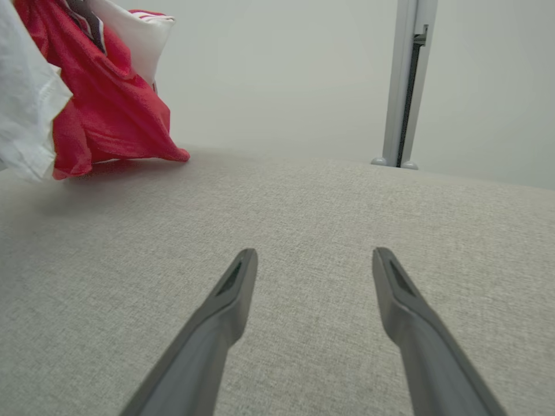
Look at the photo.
Check if point 287,45 is closer to camera than point 162,323.

No

Of the two, point 470,111 and point 56,370, which is closest to the camera?

point 56,370

How much farther off is point 165,230 than point 302,299? Answer in m. Roughly is fine.

0.08

